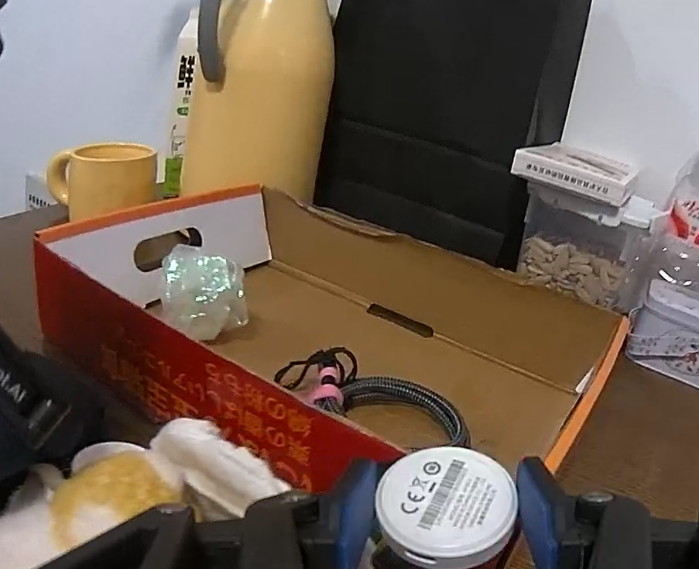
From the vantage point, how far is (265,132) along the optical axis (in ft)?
1.653

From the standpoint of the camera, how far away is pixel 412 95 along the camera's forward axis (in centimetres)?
55.6

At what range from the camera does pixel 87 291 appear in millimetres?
291

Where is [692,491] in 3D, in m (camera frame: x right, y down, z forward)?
(0.210, 0.127, 0.293)

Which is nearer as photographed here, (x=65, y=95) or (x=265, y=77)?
(x=265, y=77)

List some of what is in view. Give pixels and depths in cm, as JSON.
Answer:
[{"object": "small white puck", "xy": [446, 499], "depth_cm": 12.4}]

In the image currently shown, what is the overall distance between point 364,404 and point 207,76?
0.321m

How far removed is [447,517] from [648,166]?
53.8 cm

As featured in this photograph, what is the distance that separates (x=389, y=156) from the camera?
58.0cm

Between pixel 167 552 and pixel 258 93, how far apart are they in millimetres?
466

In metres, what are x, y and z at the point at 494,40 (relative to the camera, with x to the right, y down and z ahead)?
(0.126, -0.228, 0.488)

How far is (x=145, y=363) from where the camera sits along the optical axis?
0.906 feet

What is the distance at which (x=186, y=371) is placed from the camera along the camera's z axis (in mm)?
255

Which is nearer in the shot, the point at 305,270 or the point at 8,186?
the point at 305,270

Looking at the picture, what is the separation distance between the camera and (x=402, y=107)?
1.854 feet

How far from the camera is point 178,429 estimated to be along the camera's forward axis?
191 millimetres

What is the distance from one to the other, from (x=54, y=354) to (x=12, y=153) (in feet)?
4.194

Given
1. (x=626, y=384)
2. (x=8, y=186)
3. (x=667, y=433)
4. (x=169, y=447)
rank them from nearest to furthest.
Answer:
(x=169, y=447) < (x=667, y=433) < (x=626, y=384) < (x=8, y=186)
